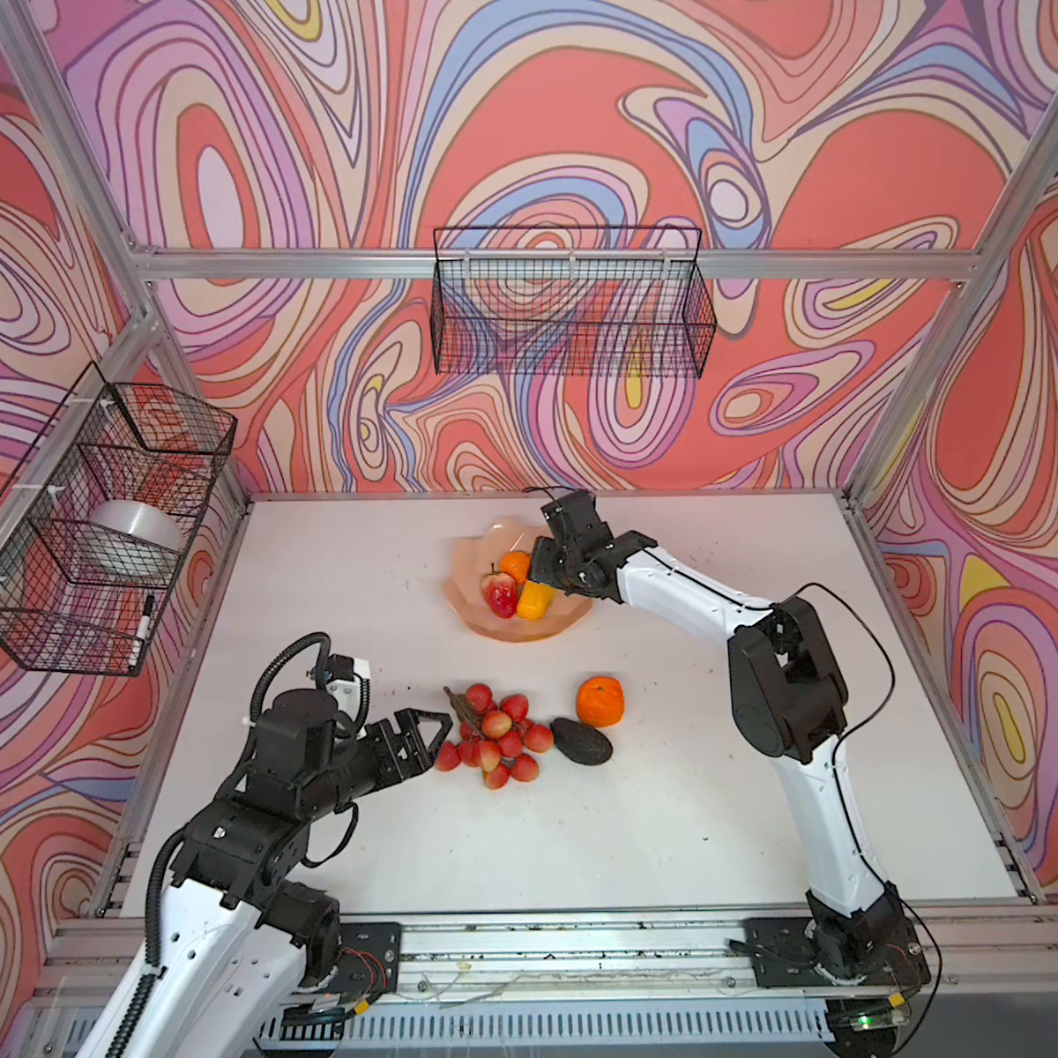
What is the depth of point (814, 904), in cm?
68.3
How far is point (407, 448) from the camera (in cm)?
120.2
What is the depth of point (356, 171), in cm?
85.7
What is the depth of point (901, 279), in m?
0.975
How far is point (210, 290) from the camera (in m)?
0.962
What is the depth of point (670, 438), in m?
1.201
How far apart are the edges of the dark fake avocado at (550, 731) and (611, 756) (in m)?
0.087
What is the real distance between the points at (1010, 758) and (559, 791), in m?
0.621
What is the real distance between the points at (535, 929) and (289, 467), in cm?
89.0
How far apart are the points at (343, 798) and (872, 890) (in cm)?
53.3
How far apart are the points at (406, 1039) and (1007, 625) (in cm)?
91.9
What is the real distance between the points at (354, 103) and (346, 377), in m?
0.398
